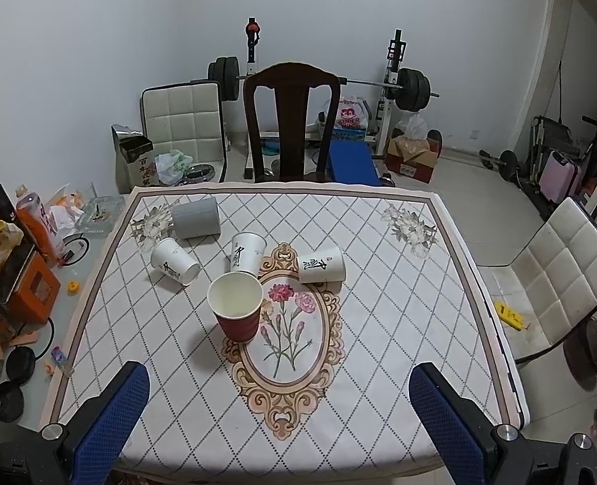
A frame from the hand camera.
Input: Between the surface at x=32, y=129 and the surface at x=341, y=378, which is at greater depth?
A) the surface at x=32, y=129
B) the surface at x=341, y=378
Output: A
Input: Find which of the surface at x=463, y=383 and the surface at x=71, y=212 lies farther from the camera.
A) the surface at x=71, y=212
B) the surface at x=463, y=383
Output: A
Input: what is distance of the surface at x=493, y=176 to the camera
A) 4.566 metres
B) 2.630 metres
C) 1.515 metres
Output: B
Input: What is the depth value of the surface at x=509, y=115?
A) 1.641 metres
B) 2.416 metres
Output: B
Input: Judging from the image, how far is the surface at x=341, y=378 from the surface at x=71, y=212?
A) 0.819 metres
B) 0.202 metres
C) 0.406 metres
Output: A
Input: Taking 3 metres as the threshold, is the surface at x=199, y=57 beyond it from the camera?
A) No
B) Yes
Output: A
